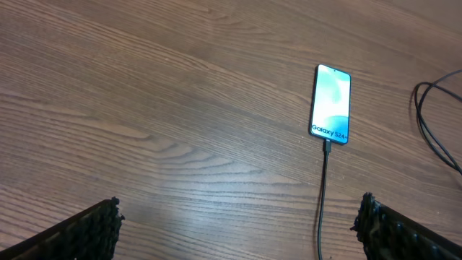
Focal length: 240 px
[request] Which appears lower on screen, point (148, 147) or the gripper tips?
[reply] The gripper tips are lower in the photo.
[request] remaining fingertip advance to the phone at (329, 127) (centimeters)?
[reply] The phone at (329, 127): 31.3 cm.
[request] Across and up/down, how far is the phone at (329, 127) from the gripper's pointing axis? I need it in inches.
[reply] In the end effector's frame, pointing the fingers straight at the phone at (329, 127) calls for a shift of 7.0 in to the right and 4.3 in down.
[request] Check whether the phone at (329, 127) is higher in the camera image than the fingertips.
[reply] Yes.
